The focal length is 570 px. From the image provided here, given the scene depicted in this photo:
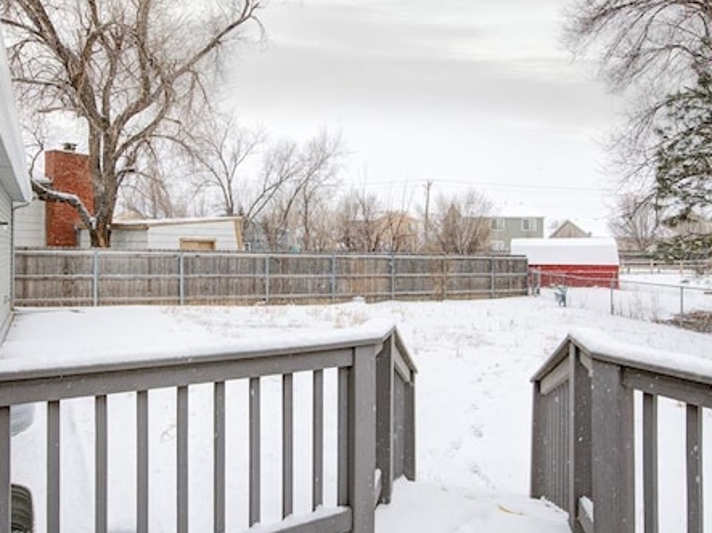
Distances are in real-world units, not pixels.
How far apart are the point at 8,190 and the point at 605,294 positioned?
1832 cm

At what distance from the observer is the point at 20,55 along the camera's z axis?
14.8 m

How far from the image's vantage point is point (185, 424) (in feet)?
6.16

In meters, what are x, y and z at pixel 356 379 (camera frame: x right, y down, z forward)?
(-0.01, 0.45, 2.35)

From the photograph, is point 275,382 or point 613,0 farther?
point 613,0

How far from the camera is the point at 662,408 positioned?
6766 millimetres

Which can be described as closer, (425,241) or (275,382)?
(275,382)

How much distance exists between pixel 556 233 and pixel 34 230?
46.4 m

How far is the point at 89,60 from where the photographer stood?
50.7ft

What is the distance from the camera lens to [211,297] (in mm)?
15384

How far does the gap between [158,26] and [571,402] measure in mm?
16817

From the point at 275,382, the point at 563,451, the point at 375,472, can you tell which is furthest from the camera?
the point at 275,382

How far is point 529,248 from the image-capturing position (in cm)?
2770

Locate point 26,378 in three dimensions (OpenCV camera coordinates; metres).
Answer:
(-0.92, 0.31, 1.56)

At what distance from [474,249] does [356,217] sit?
5601 millimetres

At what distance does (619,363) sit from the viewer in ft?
6.81

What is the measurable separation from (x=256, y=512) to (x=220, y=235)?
17.1 m

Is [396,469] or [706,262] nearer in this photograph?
[396,469]

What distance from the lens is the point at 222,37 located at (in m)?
17.2

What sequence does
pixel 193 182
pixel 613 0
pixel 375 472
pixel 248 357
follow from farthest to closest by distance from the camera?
1. pixel 193 182
2. pixel 613 0
3. pixel 375 472
4. pixel 248 357

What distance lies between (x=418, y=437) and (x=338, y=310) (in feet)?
27.7

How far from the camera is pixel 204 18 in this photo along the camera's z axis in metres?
17.1

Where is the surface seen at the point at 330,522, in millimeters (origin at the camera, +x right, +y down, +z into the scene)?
(-108, 1006, 2336)
